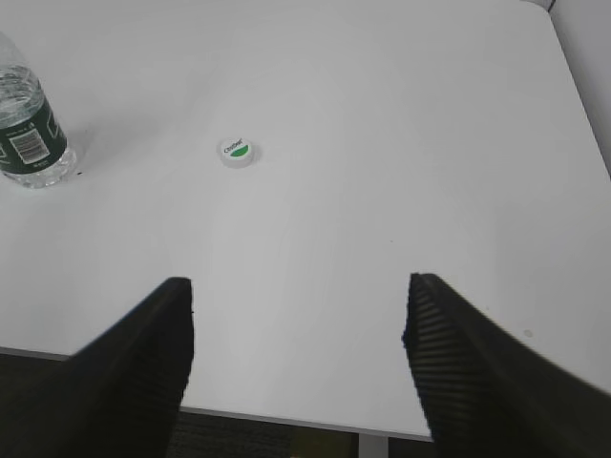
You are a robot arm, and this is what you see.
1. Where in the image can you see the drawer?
I'd need a view that shows the drawer, and this one doesn't.
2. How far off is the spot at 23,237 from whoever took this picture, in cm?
Close to 38.3 centimeters.
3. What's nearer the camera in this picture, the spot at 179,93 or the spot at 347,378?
The spot at 347,378 sits closer.
